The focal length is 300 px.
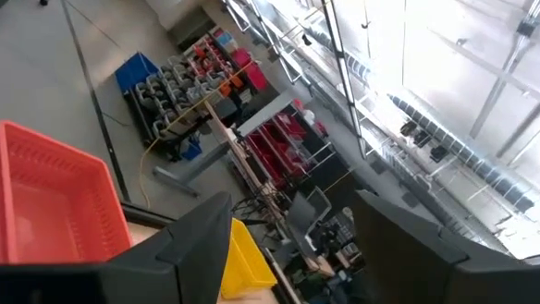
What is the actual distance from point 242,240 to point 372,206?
0.58 metres

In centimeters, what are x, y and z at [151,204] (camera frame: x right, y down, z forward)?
(-99.1, 43.9, 247.8)

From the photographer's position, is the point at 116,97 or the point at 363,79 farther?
the point at 363,79

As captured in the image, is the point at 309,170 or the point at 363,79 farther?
the point at 309,170

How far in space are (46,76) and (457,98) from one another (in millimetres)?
4383

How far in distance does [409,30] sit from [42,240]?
13.825ft

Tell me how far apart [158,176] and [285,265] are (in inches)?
59.73

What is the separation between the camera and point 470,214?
4.40 m

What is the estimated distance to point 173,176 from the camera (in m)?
3.10

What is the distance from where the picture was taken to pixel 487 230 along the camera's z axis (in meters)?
4.25

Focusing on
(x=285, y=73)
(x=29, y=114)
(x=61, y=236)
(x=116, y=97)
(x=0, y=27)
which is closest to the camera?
(x=61, y=236)

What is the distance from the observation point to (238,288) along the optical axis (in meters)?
0.52

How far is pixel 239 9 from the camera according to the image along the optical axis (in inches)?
194.74

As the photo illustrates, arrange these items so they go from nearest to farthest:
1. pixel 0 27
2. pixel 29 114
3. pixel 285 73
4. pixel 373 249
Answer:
pixel 373 249
pixel 29 114
pixel 0 27
pixel 285 73

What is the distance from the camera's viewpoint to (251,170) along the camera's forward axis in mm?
2503

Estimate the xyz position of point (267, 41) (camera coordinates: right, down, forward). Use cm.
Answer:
(-4.1, -185.4, 501.1)

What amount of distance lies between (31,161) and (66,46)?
3.56 metres

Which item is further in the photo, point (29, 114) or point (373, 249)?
point (29, 114)

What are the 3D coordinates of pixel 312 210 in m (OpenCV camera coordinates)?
(0.340, 0.473, 2.432)

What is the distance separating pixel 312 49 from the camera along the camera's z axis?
5.11 m

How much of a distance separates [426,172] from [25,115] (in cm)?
495.6

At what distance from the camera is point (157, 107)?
11.108 feet

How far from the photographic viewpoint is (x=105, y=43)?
431.8 centimetres
